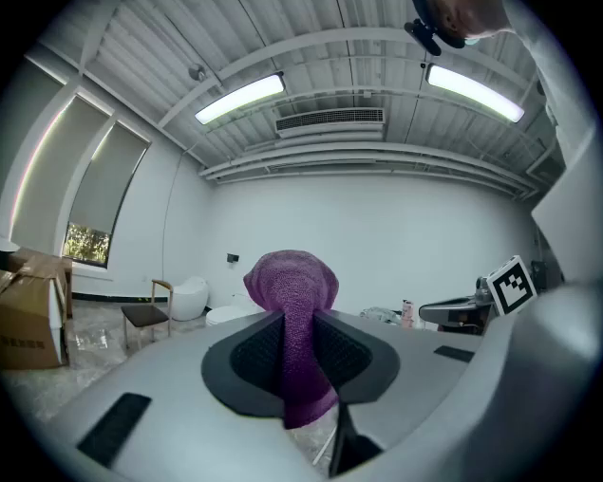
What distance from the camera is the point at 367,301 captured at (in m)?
1.499

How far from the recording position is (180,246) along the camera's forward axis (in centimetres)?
210.7

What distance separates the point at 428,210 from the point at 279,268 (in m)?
2.174

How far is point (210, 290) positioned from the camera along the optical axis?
2.158 metres

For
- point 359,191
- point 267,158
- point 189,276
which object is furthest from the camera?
point 189,276

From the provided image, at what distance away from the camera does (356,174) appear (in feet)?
6.127

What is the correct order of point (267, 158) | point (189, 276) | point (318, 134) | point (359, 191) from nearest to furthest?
point (318, 134) → point (359, 191) → point (267, 158) → point (189, 276)

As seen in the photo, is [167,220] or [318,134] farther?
[167,220]

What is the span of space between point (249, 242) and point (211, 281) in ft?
3.359

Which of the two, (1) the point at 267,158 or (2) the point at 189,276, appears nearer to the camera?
(1) the point at 267,158

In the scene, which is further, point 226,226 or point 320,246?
point 226,226

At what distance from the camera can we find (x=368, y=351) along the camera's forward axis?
5.6cm

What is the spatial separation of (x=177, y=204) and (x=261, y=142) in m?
1.802

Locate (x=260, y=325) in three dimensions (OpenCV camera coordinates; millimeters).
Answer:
(-25, 52, 79)

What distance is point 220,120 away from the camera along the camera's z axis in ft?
5.012

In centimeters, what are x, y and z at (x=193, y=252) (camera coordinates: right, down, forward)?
(-205.1, 22.8, 232.7)

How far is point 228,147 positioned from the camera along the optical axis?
2098 millimetres

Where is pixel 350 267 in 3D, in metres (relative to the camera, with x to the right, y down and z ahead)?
(0.584, 0.310, 1.636)

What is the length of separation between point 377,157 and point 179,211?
3.183m

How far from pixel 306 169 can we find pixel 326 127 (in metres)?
0.725

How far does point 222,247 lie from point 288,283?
2.533 m

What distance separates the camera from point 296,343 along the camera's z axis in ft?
0.293

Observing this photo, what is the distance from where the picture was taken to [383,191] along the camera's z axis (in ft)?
5.590
